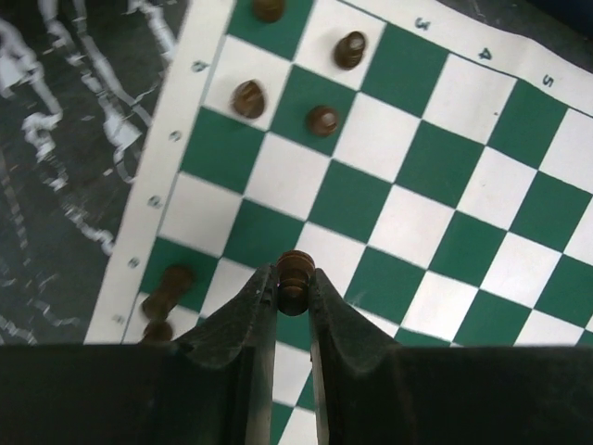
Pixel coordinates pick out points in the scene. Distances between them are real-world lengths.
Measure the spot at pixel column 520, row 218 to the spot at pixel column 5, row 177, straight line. roughly 284 mm
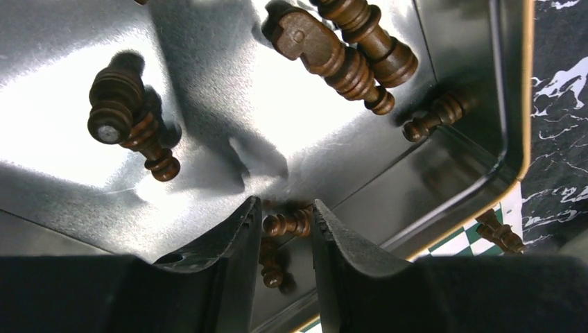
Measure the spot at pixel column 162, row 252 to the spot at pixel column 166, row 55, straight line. roughly 110 mm
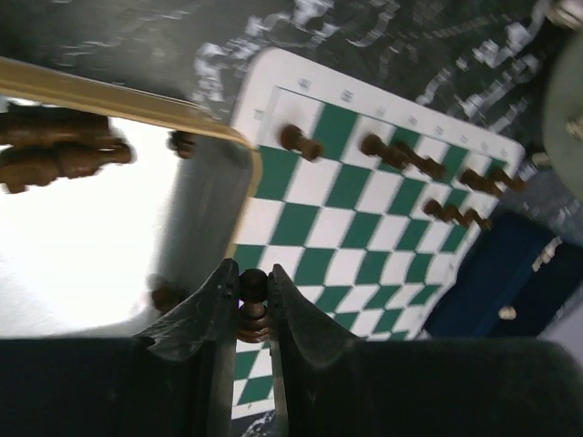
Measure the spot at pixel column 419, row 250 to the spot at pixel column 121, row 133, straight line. roughly 316 mm
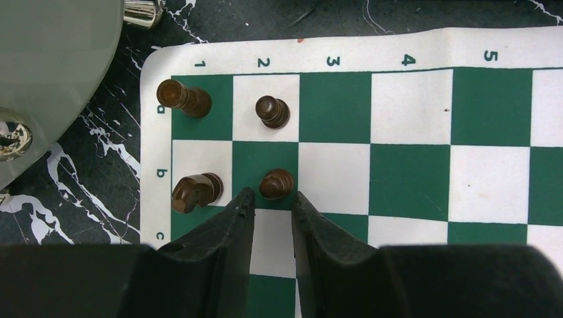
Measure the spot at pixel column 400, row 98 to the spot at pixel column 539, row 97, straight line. roughly 62 mm
